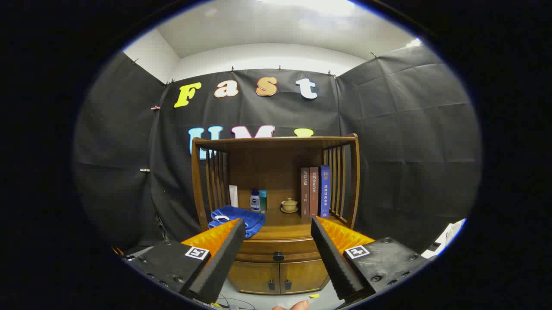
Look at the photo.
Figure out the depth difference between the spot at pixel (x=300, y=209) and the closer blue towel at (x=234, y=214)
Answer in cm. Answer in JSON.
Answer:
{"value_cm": 19.4}
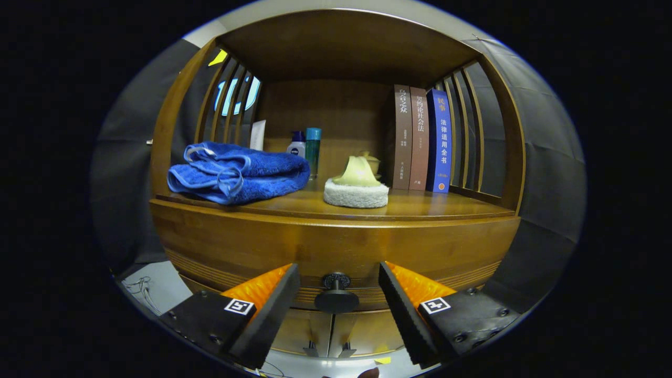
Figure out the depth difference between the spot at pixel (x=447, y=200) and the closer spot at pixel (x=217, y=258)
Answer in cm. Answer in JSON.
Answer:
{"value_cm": 9.8}
